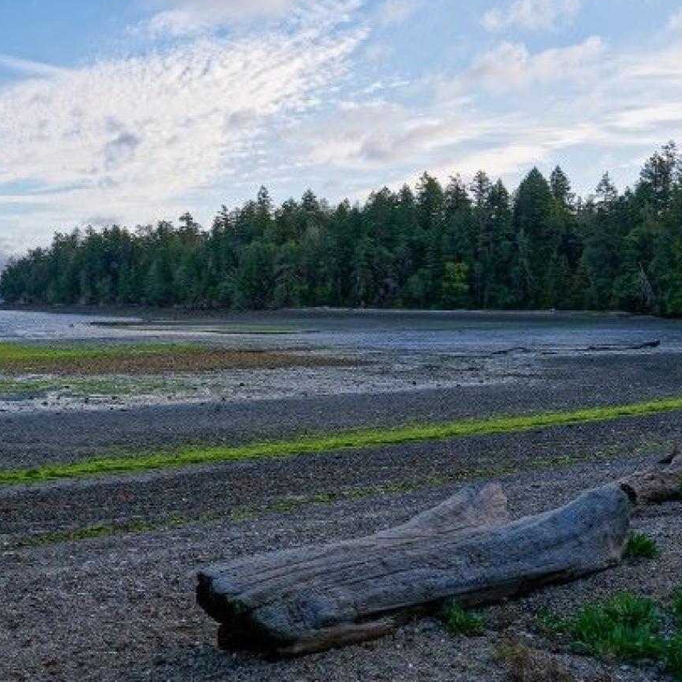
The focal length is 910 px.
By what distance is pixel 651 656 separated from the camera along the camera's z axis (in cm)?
722

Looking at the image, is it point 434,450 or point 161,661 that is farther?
point 434,450

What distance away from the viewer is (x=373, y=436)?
23.8 metres

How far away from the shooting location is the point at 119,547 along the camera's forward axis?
12.0m

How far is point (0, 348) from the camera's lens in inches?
2415

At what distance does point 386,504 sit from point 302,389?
73.2 ft

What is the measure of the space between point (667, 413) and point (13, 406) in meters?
21.4

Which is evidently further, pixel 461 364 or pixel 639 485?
pixel 461 364

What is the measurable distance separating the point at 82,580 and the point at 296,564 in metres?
3.58

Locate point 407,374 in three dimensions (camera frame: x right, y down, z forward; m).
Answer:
(3.13, 1.59, 43.12)

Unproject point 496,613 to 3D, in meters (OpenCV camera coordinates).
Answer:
(1.41, 2.48, 8.28)

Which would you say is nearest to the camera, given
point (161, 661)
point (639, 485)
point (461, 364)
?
point (161, 661)

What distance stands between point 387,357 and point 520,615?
45.6 m

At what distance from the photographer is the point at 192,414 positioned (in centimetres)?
2925

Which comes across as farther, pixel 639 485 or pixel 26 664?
pixel 639 485

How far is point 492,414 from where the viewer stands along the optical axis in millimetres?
28952

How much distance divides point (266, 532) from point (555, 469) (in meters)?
7.31

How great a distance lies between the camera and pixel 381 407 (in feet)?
101

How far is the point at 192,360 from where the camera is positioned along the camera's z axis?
166ft

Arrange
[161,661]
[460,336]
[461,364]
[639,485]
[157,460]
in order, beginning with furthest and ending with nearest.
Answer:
[460,336], [461,364], [157,460], [639,485], [161,661]

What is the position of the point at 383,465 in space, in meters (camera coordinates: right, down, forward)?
(0.88, 2.60, 18.91)

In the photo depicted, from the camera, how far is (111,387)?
121 ft

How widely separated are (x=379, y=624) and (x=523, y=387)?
97.9ft
